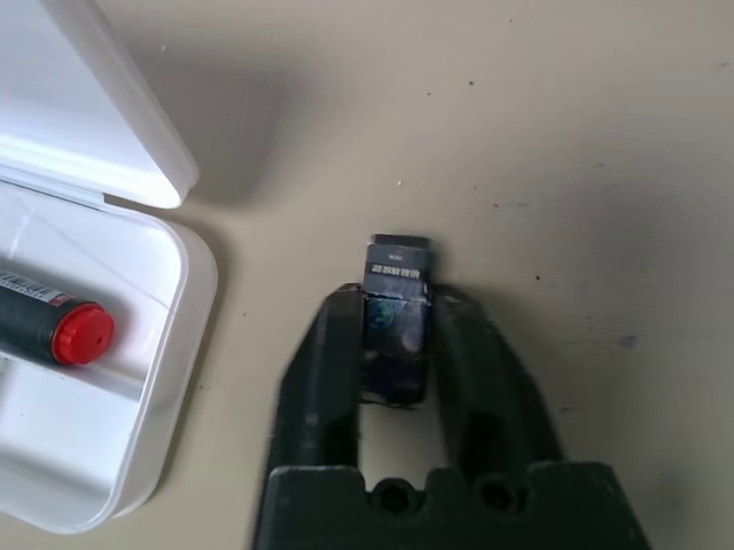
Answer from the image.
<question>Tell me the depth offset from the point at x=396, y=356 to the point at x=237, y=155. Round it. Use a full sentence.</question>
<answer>The front-to-back separation from the point at x=396, y=356 back to the point at x=237, y=155 is 3 centimeters.</answer>
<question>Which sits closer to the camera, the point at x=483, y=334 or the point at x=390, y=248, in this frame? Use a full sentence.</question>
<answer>Of the two, the point at x=483, y=334 and the point at x=390, y=248, the one nearest the camera is the point at x=483, y=334.</answer>
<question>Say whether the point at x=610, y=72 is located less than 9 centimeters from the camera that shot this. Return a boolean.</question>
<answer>False</answer>
